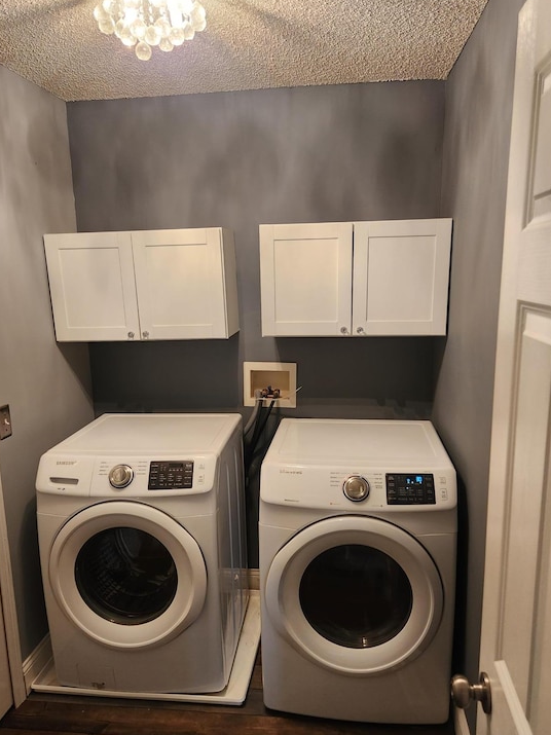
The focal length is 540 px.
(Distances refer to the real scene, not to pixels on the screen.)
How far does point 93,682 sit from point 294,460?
1.21 meters

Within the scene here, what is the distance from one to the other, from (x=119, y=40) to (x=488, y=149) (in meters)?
1.26

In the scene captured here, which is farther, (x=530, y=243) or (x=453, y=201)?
(x=453, y=201)

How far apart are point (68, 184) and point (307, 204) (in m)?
1.10

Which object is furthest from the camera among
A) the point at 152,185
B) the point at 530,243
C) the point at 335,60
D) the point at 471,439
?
the point at 152,185

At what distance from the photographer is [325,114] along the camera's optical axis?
2350mm

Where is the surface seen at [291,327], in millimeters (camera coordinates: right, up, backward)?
(65, 161, -2198)

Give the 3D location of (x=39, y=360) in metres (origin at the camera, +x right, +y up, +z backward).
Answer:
(-0.98, 0.03, -2.21)

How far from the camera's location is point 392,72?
86.7 inches

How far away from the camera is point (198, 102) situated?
2.39 metres

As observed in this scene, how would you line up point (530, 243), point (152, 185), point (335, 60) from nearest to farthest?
point (530, 243) < point (335, 60) < point (152, 185)

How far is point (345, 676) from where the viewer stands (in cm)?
186

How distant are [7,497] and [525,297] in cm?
193

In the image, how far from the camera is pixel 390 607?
1873mm

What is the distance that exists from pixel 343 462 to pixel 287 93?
1.59m

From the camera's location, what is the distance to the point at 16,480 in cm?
205

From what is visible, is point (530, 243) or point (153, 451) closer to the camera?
point (530, 243)

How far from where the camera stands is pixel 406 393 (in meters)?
2.51

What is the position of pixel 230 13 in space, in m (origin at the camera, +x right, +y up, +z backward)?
(-0.14, 1.07, -1.68)

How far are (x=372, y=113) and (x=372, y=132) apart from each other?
0.24ft

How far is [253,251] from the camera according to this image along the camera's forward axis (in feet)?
8.16

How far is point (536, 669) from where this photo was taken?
694 mm

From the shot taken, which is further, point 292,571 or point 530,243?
point 292,571
